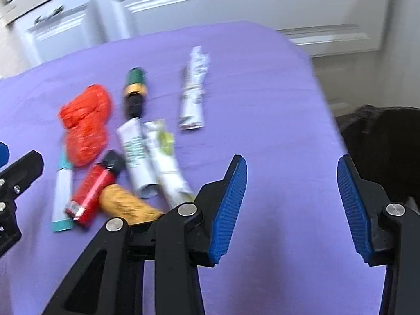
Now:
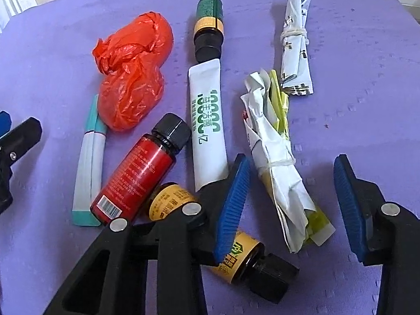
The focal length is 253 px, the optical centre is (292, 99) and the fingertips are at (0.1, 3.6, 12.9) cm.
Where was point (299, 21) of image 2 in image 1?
[194, 78]
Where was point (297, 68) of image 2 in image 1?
[192, 111]
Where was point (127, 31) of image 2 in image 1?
[80, 98]
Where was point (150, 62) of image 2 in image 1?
[97, 118]
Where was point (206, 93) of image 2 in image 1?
[134, 138]
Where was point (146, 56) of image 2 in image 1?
[94, 115]
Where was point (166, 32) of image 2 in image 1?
[107, 98]
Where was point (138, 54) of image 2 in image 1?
[89, 113]
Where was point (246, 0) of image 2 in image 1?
[165, 66]
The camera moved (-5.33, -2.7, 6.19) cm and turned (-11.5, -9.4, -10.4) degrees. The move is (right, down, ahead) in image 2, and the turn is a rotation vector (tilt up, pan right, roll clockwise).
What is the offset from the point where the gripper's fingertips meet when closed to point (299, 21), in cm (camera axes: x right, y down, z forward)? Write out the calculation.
Match in image 1: (194, 78)
Lens distortion: too large to triangulate
Depth by eye ≈ 18.7 cm
Right of the camera ≈ 0.5 cm
Down from the camera ≈ -6.0 cm
From the fingertips = (right, down, depth) − fingertips = (0.5, -6.0, 18.7) − (0.1, 3.6, 12.9) = (0.4, -9.6, 5.8) cm
Between the fingers? no
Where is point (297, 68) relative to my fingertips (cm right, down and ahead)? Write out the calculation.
Match in image 1: (192, 111)
Lens distortion: too large to triangulate
Depth by eye ≈ 16.2 cm
Right of the camera = (x − centre x) × depth ÷ focal length = (297 − 292) × 16.2 ÷ 253 = 0.3 cm
Down from the camera = (y − centre y) × depth ÷ focal length = (68 − 99) × 16.2 ÷ 253 = -2.0 cm
From the fingertips = (right, down, depth) − fingertips = (0.3, -2.0, 16.2) − (0.1, 3.6, 12.9) = (0.2, -5.6, 3.3) cm
Between the fingers? no
